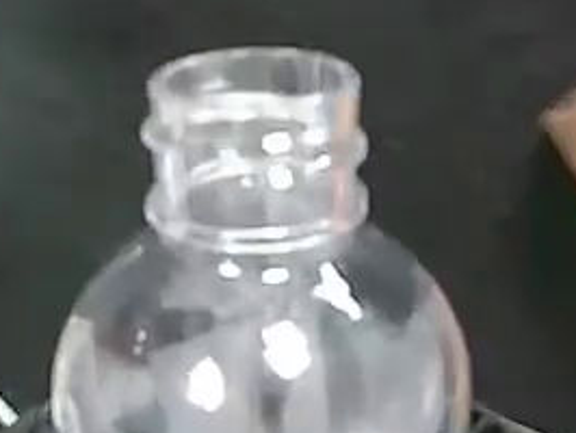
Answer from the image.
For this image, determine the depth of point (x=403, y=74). 25.0 cm.
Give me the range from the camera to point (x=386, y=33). 25.1 cm.
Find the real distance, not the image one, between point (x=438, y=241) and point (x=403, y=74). 4.2 cm.
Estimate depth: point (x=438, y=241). 24.6 cm.
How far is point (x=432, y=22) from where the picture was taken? 25.2 cm.
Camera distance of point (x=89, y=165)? 24.6 cm.
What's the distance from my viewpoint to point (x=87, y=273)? 24.4 cm.
